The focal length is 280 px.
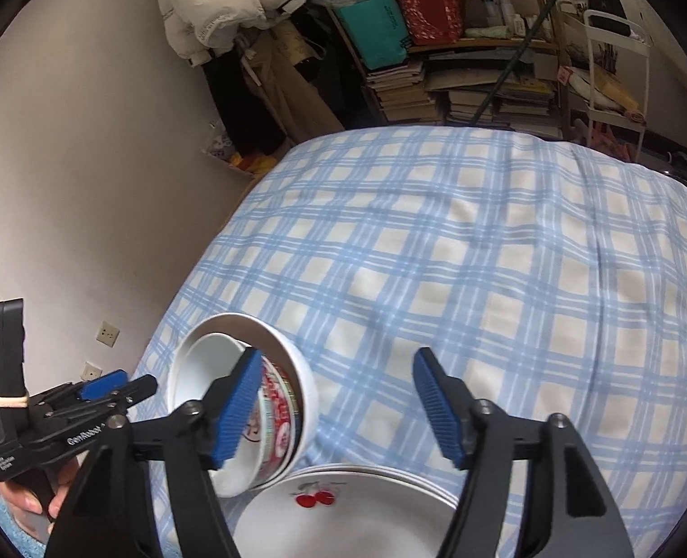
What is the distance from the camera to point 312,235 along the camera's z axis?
306 millimetres

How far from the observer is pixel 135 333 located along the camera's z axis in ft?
3.001

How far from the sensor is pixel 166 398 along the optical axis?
0.269 m

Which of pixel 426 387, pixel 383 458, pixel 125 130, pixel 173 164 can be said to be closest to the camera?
pixel 426 387

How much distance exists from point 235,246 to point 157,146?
85.1cm

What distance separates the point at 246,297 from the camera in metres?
0.295

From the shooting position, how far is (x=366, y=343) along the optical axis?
21.1cm

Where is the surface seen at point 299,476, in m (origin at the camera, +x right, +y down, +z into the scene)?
(-0.028, 0.127, 0.145)

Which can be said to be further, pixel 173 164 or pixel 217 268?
pixel 173 164

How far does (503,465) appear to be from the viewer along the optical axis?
4.8 cm

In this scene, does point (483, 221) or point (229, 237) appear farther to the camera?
point (229, 237)

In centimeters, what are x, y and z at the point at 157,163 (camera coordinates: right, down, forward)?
(-72.4, -45.2, 84.0)

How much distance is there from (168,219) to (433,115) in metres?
1.080

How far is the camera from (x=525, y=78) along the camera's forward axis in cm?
57.2

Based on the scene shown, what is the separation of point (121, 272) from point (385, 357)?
1.107 m

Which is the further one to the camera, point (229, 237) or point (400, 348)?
point (229, 237)

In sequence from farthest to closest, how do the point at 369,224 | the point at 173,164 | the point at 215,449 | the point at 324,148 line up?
the point at 173,164 > the point at 324,148 > the point at 369,224 > the point at 215,449

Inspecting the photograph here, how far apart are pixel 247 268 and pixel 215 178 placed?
944mm

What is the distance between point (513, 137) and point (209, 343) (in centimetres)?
39.3

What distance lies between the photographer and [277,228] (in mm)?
340

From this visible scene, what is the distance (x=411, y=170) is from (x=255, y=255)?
0.697ft

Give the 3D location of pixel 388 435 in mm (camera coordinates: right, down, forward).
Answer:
(32, 108, 169)

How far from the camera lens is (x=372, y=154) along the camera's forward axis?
0.352 meters
